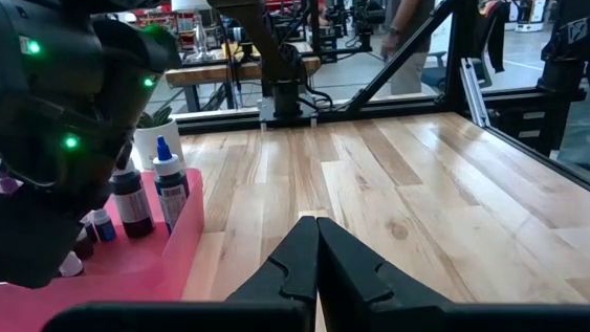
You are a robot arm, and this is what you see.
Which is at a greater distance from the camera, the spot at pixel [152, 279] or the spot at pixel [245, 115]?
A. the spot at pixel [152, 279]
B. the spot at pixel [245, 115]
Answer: B
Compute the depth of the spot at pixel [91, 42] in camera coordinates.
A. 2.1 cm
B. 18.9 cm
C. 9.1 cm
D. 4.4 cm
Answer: B
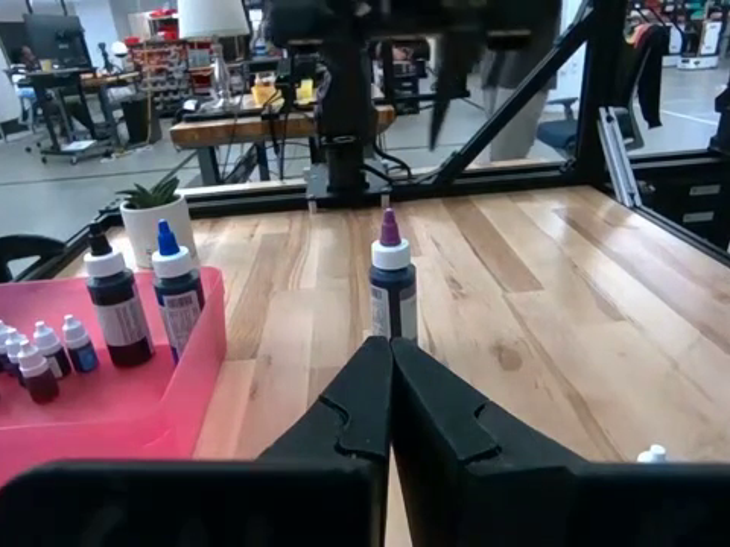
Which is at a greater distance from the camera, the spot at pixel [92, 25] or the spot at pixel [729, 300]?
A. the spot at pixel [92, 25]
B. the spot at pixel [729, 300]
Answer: A
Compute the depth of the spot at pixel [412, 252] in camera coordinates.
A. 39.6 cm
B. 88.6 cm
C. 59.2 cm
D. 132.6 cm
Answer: C
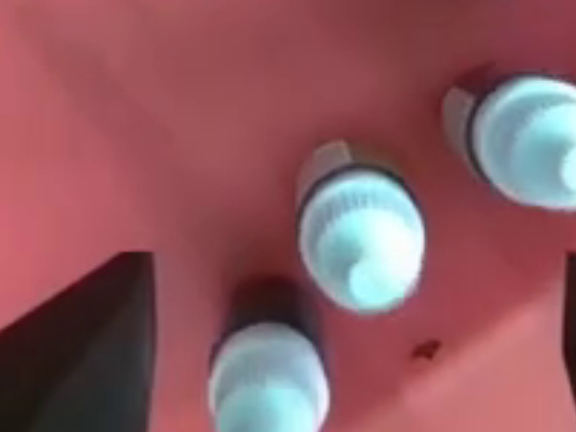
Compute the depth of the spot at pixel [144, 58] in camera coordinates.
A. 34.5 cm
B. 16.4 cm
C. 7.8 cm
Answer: B
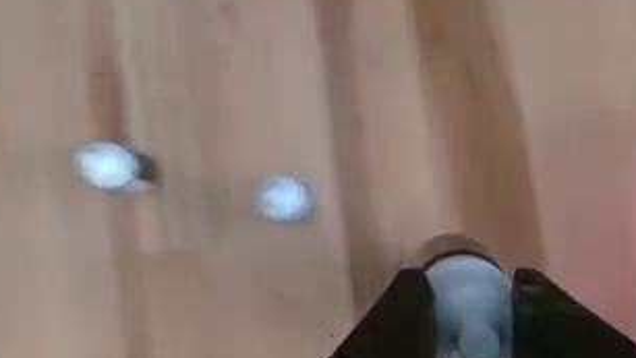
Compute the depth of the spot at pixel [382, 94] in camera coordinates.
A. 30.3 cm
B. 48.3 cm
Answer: A
